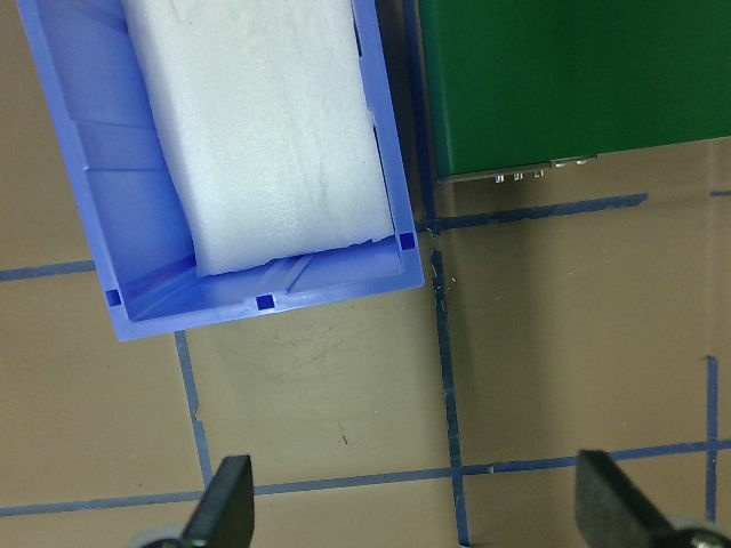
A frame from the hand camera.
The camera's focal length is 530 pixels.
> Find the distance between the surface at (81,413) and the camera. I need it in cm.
50.6 cm
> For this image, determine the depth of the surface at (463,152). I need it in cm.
37.6 cm
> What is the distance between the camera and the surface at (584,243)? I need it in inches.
18.1 in
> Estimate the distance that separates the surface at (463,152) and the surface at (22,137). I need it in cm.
37.5 cm
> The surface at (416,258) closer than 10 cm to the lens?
no
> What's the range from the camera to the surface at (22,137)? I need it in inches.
17.9 in
